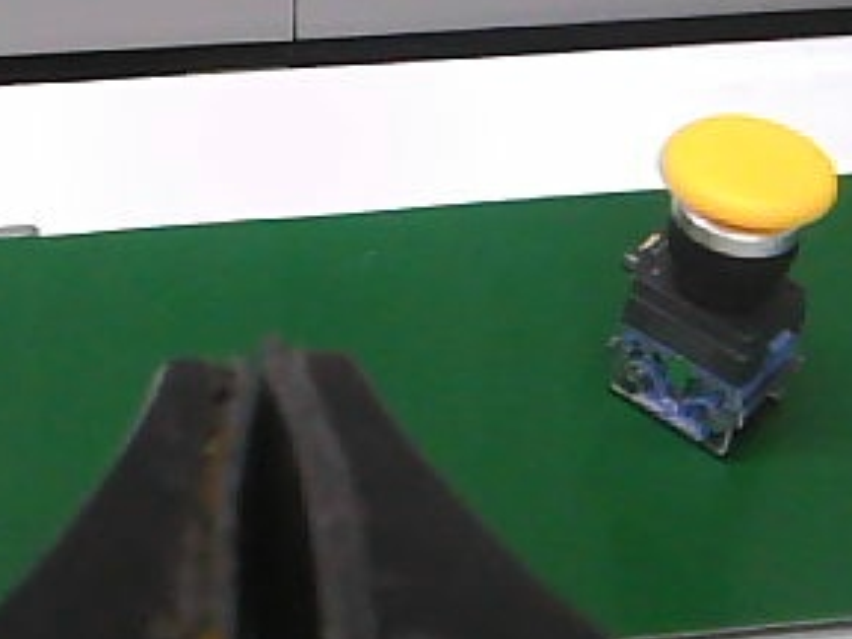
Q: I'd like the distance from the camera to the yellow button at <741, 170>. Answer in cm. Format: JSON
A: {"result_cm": 32.8}
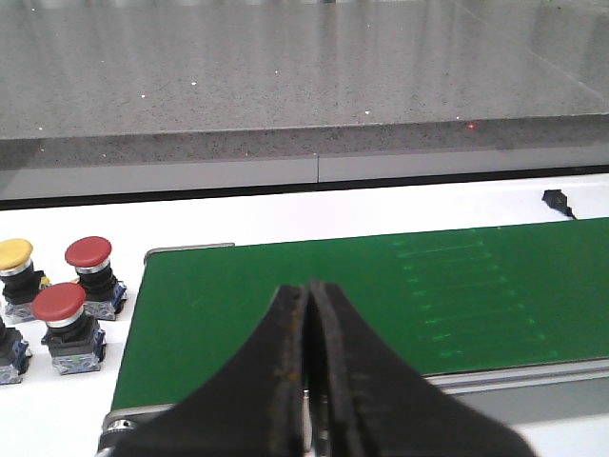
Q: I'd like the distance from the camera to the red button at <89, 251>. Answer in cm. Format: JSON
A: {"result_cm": 40.8}
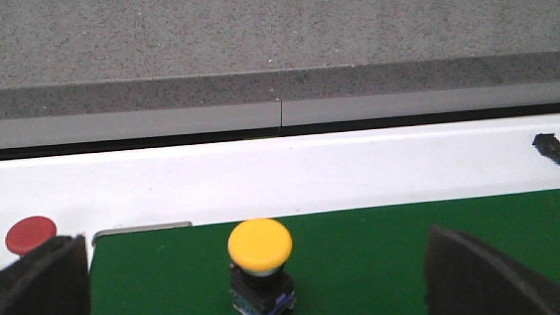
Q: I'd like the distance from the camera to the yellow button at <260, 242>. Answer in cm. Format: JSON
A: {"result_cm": 28.0}
